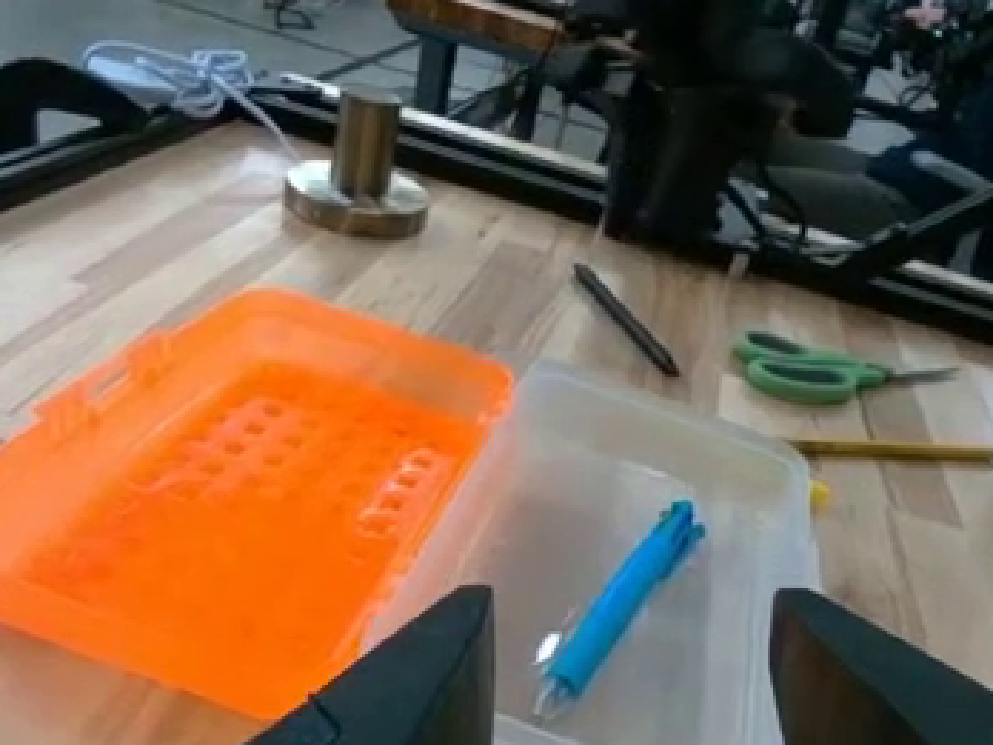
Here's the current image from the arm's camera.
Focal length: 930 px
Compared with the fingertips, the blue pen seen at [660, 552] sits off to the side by 2.8 centimeters to the right.
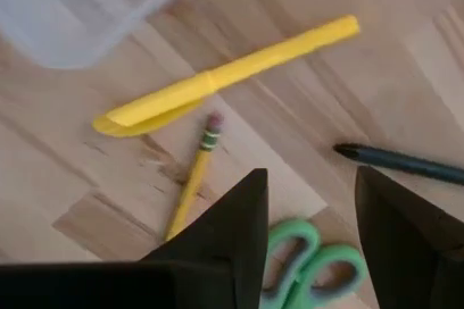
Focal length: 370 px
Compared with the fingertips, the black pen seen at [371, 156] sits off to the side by 4.3 centimeters to the right.
